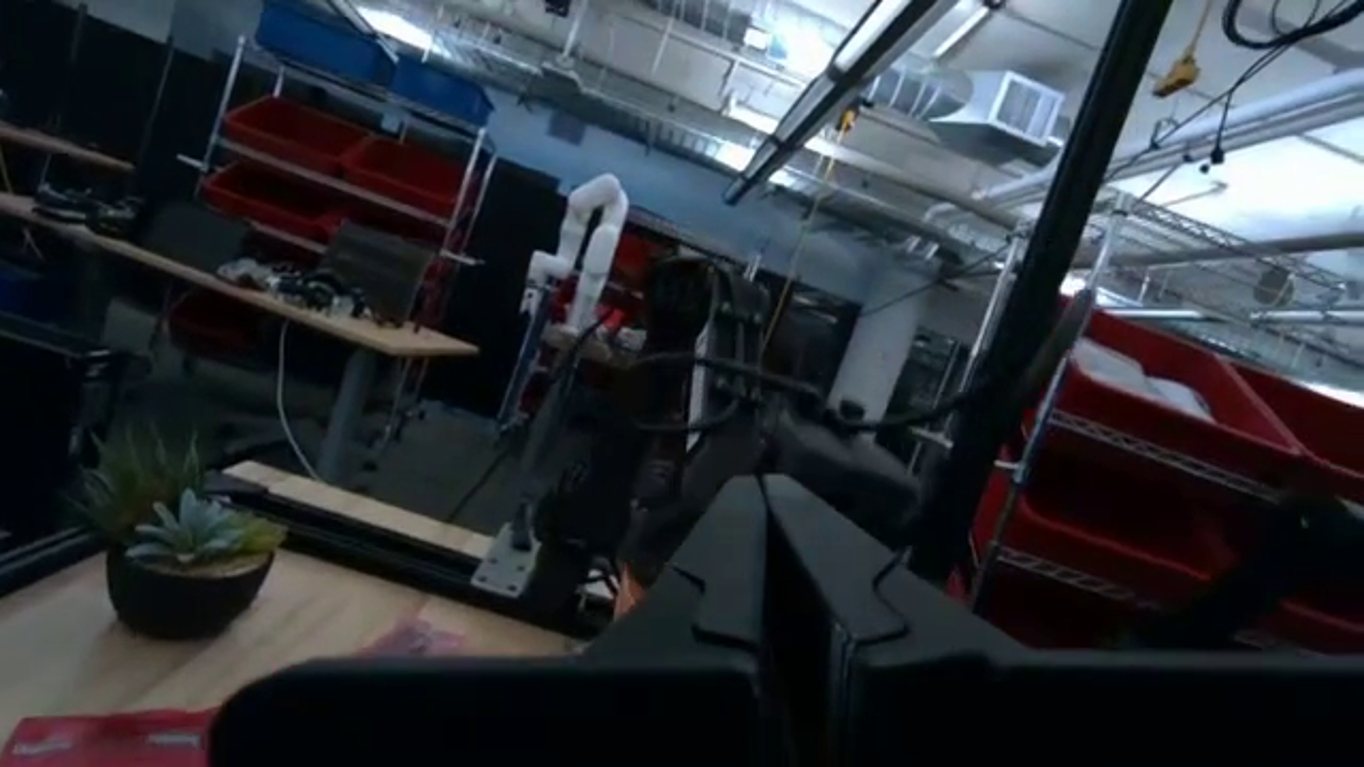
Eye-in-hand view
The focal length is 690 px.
Imagine arms parked at each side of the frame. Which arm, right or left, would need to stretch less to reach the red packet at (150, 738)? Format: JSON
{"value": "left"}

Which half of the frame is the worse place to drop a tool that must not touch the plant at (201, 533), left or right? Format: JSON
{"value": "left"}

Going from the top of the image toward the bottom, which do you get to later: the plant or the red packet at (150, 738)? Format: JSON
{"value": "the red packet"}

